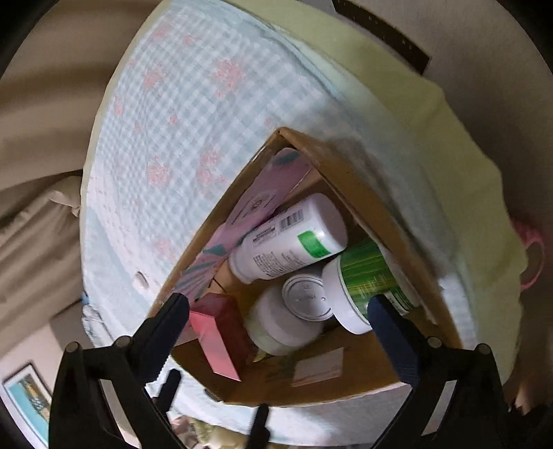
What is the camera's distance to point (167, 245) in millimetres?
318

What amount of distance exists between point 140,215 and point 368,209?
0.376 meters

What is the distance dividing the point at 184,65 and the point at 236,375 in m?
0.401

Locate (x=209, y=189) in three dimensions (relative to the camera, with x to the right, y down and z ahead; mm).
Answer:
(-81, -55, 241)

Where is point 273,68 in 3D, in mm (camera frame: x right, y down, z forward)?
(-4, -166, 162)

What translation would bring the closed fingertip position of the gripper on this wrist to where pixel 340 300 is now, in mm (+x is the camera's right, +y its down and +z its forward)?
(44, 10, 12)

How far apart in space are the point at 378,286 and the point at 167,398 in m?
0.225

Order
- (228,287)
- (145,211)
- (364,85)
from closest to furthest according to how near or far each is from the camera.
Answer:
1. (364,85)
2. (228,287)
3. (145,211)

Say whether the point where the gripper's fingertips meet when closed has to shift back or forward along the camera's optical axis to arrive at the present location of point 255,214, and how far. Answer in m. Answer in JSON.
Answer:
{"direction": "forward", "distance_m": 0.036}

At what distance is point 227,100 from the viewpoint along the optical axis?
7.64 inches

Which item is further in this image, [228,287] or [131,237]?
[131,237]

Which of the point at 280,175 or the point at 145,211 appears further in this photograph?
the point at 145,211

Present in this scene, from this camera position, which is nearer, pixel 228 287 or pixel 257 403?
pixel 257 403

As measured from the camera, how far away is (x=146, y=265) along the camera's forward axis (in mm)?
377

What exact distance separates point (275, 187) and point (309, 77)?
0.117m

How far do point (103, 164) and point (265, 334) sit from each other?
493 millimetres

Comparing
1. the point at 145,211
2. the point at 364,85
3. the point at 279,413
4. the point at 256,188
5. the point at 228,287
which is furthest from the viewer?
the point at 279,413

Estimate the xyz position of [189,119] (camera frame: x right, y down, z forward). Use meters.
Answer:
(-0.111, -0.147, 0.223)

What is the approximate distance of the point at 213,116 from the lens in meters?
0.208

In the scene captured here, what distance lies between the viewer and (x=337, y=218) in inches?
6.47

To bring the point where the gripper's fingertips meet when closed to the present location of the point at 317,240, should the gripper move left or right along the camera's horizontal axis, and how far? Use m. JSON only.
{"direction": "right", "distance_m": 0.027}

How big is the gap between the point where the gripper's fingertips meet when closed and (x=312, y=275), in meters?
0.052

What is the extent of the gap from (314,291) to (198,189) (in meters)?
0.185

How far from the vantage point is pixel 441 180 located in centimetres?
14.5

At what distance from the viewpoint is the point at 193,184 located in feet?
0.825

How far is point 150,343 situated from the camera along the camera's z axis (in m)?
0.066

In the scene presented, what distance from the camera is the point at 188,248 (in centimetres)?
14.3
